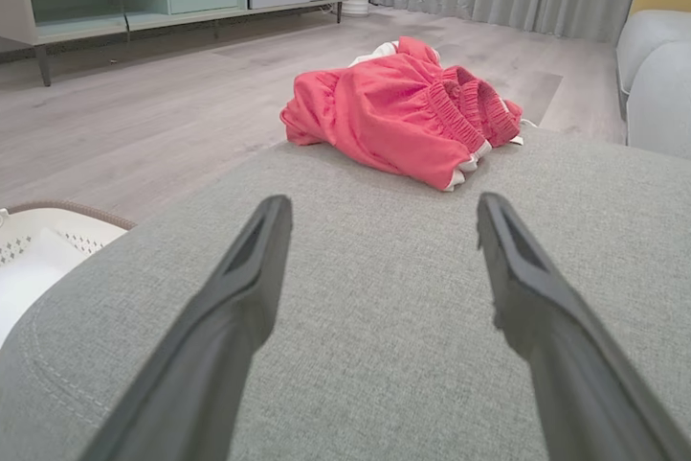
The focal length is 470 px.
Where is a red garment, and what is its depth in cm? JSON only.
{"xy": [405, 113], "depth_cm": 40.2}
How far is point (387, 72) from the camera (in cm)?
41.9
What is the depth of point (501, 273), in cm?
8.8
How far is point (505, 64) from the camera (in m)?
2.48
